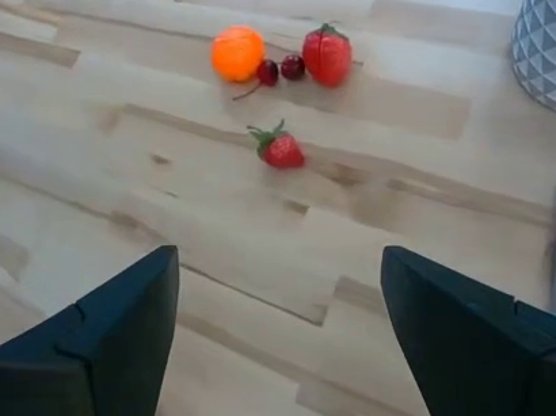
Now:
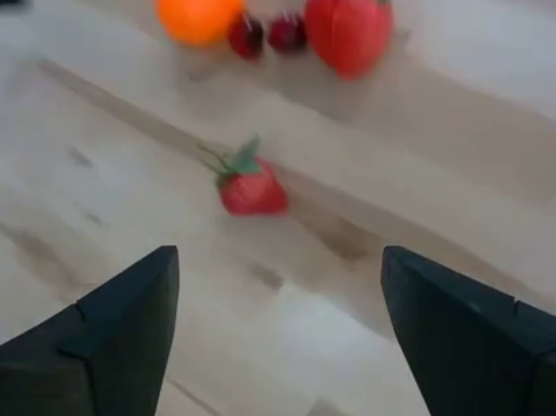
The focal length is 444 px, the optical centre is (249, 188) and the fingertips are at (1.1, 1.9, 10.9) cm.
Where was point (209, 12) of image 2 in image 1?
[245, 59]
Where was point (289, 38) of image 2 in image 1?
[294, 68]
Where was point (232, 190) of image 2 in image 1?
[271, 147]
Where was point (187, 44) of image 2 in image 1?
[233, 79]
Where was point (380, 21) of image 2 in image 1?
[345, 51]
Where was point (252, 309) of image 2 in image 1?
[289, 228]
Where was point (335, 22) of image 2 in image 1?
[321, 52]
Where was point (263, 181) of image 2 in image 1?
[290, 141]
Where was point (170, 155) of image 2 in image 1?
[223, 147]
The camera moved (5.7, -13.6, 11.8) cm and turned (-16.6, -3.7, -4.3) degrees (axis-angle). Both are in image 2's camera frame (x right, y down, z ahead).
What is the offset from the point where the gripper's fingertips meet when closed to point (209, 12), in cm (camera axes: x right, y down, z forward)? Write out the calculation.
In image 1: (245, 59)
Lens distortion: small
Without the rotation = (245, 59) rotated by (16.6, 3.7, 4.3) degrees = (292, -97)
Parallax in y = -97 - 12 = -109 px
Pixels from centre = -97 - 188 = -285 px
Depth = (focal length · move down - pixels from centre · move ahead) / parallax = (444 · (-13.6) - (-285) · 11.8) / (-109) = (-6038.4 - (-3363)) / (-109) = -2675.4 / (-109) = 24.5 cm
Right of the camera = (x - centre x) · depth / focal length = (209 - 249) · 24.5 / 444 = -2.2 cm
Down from the camera = (y - centre y) · depth / focal length = (12 - 188) · 24.5 / 444 = -9.7 cm
Offset = (right, down, depth) - fingertips = (-2.2, -9.7, 24.5) - (1.1, 1.9, 10.9) = (-3.3, -11.6, 13.6) cm
Between the fingers? no
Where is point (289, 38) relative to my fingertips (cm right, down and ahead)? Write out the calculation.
In image 1: (294, 68)
Lens distortion: small
Without the rotation = (294, 68) rotated by (16.6, 3.7, 4.3) degrees = (347, -83)
Parallax in y = -83 - 38 = -121 px
Pixels from centre = -83 - 188 = -271 px
Depth = (focal length · move down - pixels from centre · move ahead) / parallax = (444 · (-13.6) - (-271) · 11.8) / (-121) = (-6038.4 - (-3197.8)) / (-121) = -2840.6 / (-121) = 23.5 cm
Right of the camera = (x - centre x) · depth / focal length = (289 - 249) · 23.5 / 444 = 2.1 cm
Down from the camera = (y - centre y) · depth / focal length = (38 - 188) · 23.5 / 444 = -7.9 cm
Offset = (right, down, depth) - fingertips = (2.1, -7.9, 23.5) - (1.1, 1.9, 10.9) = (1.0, -9.8, 12.6) cm
Between the fingers? no
